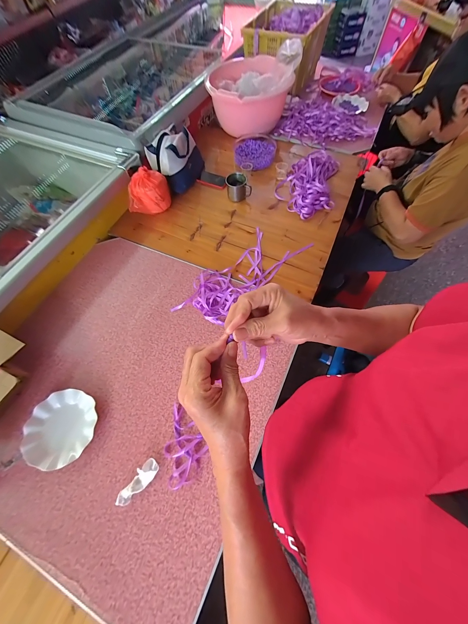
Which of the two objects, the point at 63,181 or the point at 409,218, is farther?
the point at 63,181

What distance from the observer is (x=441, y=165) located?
2.282ft

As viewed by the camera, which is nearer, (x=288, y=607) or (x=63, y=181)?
(x=288, y=607)

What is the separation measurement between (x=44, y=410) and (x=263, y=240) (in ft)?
2.79

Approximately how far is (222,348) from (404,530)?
193 mm

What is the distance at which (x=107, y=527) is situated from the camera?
0.52 m

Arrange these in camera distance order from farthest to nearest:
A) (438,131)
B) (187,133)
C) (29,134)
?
(29,134) → (187,133) → (438,131)

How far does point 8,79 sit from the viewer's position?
5.290 ft

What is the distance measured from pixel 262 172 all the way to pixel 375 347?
37.10 inches

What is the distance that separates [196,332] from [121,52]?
192.9cm

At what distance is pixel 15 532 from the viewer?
510mm

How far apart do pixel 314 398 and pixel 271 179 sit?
0.94 meters

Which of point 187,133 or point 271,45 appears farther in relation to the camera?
point 271,45

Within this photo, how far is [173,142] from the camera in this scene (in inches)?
35.79

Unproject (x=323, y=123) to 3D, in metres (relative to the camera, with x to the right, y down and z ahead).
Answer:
(0.416, -0.873, 1.057)

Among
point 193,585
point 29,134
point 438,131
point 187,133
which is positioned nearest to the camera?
point 193,585

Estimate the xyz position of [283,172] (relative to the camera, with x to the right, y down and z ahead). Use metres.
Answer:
(0.210, -0.590, 0.961)

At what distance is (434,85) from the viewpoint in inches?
24.30

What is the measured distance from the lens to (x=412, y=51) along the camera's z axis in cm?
164.9

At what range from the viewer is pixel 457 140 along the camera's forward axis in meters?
0.69

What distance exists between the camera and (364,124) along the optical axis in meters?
1.05

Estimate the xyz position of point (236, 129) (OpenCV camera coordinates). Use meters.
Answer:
(0.011, -0.859, 1.071)

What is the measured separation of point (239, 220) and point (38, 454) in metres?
0.93
